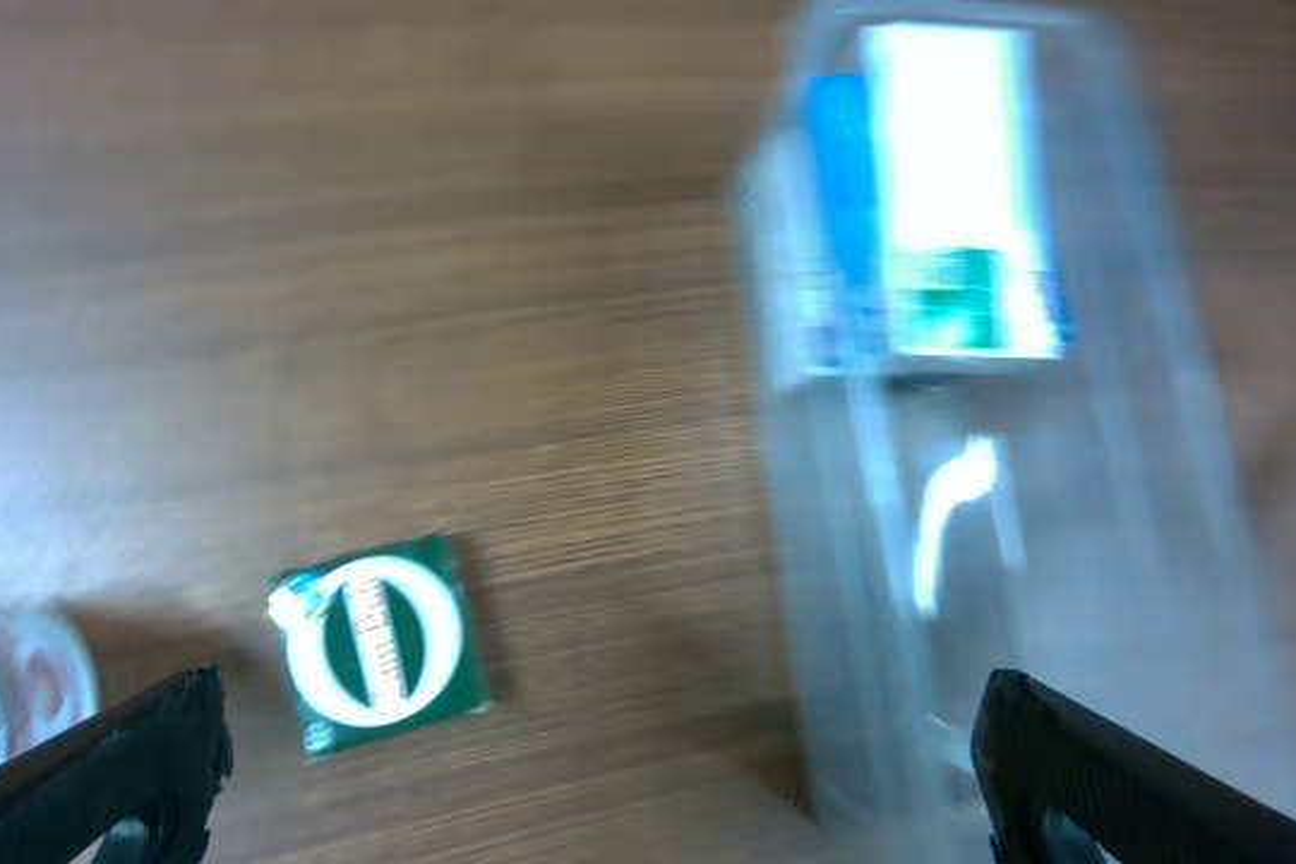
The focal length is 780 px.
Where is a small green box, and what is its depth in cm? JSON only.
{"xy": [368, 610], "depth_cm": 26.8}
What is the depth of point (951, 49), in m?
0.266
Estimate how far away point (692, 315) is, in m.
0.342
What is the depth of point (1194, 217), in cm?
41.3
